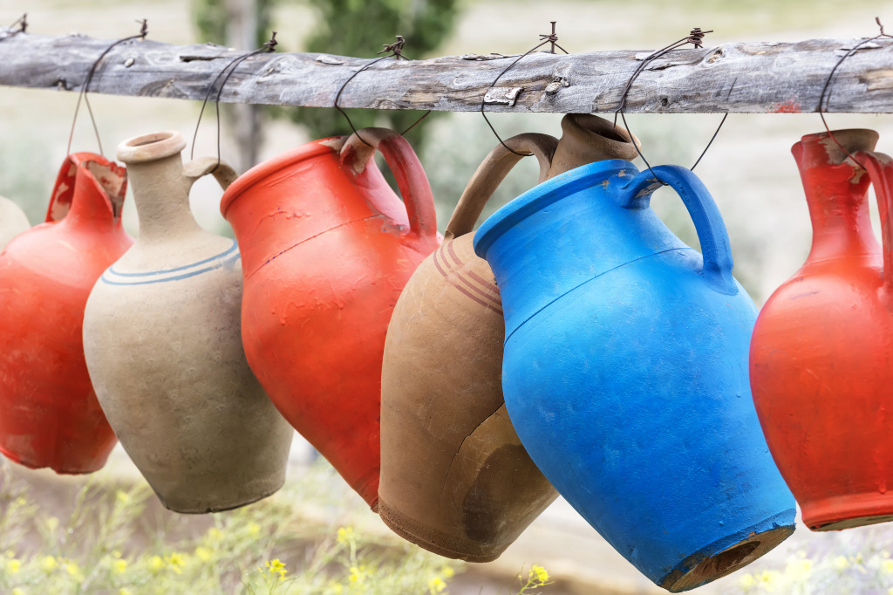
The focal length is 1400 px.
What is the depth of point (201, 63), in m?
1.417
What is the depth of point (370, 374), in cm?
122.2
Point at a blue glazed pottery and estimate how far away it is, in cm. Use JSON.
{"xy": [635, 371], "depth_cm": 99.1}
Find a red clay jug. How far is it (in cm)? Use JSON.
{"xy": [328, 284], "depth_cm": 120.9}
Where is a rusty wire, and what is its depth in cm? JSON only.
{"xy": [657, 53], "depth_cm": 105.1}
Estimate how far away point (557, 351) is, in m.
1.016
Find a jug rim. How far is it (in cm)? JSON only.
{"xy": [546, 198], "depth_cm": 106.0}
